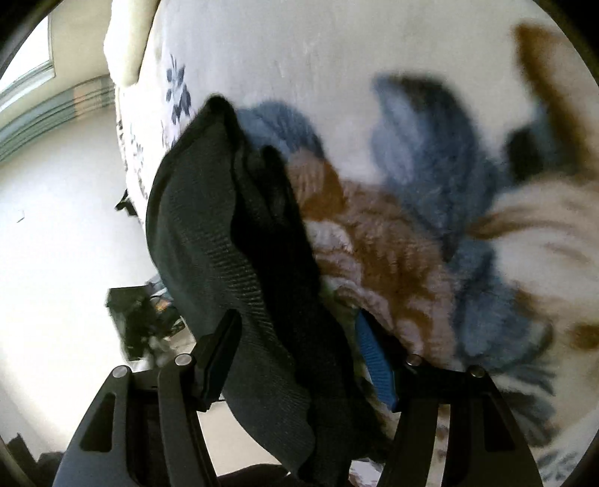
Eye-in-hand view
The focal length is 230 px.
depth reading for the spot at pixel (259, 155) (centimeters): 10.5
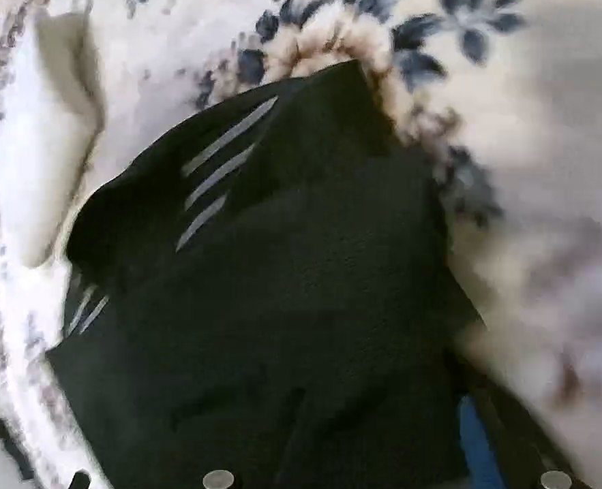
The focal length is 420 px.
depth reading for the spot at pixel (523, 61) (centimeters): 16.8
